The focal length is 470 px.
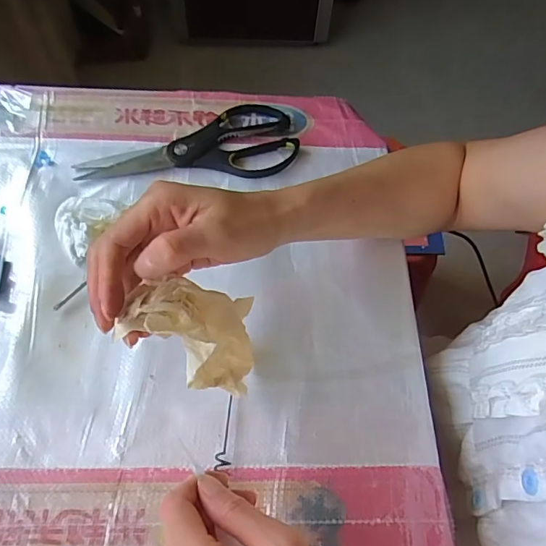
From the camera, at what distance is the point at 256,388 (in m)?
0.37

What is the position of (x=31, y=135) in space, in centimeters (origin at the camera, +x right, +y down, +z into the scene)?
(-25.4, -14.4, 49.7)

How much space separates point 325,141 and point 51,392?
36.6 centimetres

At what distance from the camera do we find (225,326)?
34.1cm

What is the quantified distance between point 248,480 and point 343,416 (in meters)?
0.09

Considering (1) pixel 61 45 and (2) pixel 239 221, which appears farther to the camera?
(1) pixel 61 45

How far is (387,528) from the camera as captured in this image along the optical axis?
0.32m

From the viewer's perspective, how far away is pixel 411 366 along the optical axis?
393 mm

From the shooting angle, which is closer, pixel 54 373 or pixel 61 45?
pixel 54 373

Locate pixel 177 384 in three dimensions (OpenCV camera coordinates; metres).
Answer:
(-0.077, 0.090, 0.373)

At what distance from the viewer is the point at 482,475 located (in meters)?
0.38

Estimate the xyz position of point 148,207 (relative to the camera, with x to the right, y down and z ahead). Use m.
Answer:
(-0.074, -0.038, 0.278)

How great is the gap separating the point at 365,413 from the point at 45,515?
9.64 inches

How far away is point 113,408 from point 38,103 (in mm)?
350

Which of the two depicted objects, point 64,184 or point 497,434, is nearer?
point 497,434

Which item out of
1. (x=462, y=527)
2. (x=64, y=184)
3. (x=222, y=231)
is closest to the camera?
(x=222, y=231)

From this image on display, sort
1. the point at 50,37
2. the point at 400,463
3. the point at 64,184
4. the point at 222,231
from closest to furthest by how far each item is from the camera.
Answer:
the point at 222,231
the point at 400,463
the point at 64,184
the point at 50,37

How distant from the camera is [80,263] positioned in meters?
0.42

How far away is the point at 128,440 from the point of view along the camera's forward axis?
0.35m

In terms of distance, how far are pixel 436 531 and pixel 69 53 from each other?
65.84 inches

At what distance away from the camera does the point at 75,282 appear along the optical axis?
40.8cm

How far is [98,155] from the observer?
19.07 inches

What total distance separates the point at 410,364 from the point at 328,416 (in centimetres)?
8.5
